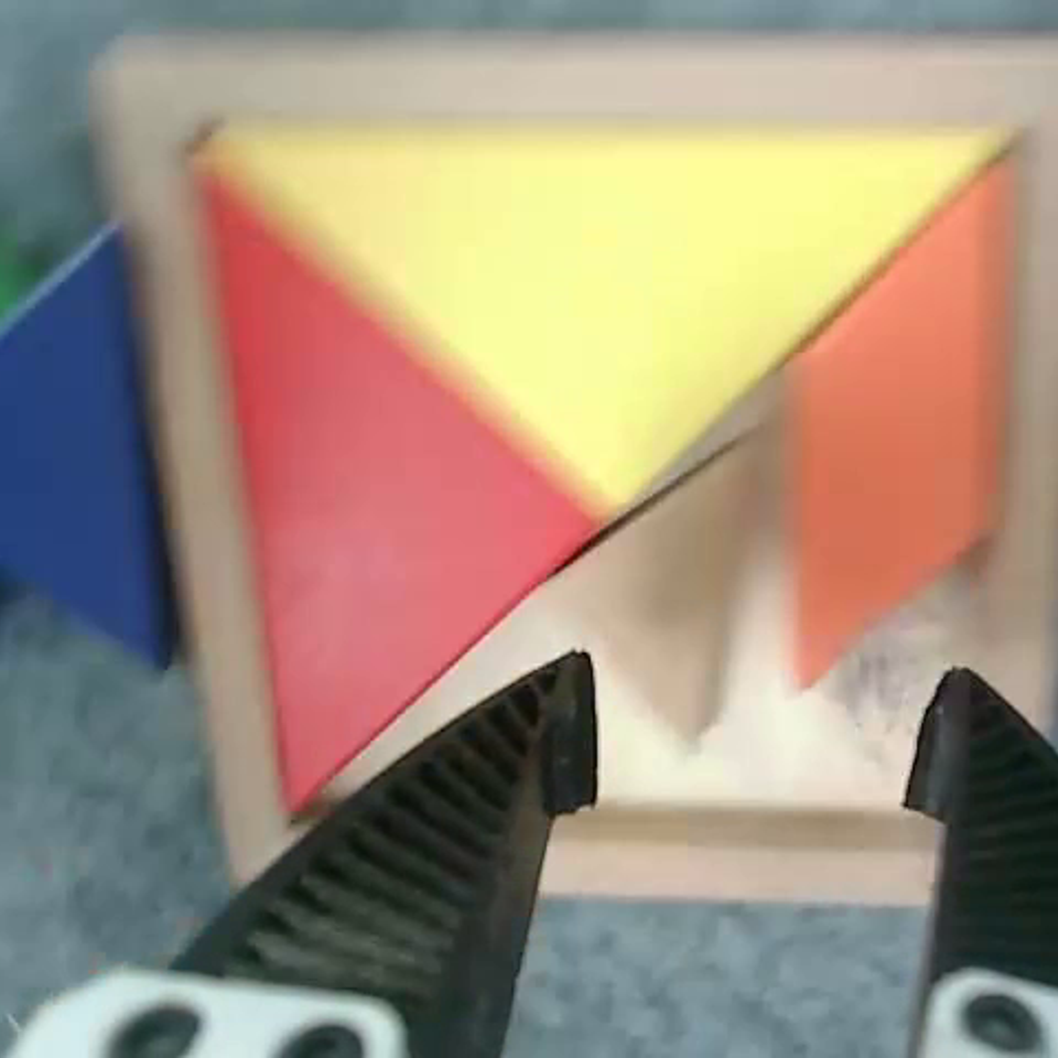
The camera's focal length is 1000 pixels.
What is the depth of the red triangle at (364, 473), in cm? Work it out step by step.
Actual size ≈ 4.3 cm
Opposite edges: (247, 490), (519, 452)
Apparent size = √((519 − 247)² + (490 − 452)²) = 275 px
Distance from the camera = focal length × actual size ÷ apparent size = 1000 × 4.3 ÷ 275 = 15.6 cm
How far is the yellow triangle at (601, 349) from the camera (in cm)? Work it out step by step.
Actual size ≈ 5.3 cm
Opposite edges: (599, 508), (604, 128)
Apparent size = √((604 − 599)² + (508 − 128)²) = 380 px
Distance from the camera = focal length × actual size ÷ apparent size = 1000 × 5.3 ÷ 380 = 13.9 cm
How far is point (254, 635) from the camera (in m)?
0.160
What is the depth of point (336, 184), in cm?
13.9
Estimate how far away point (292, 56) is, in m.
0.133
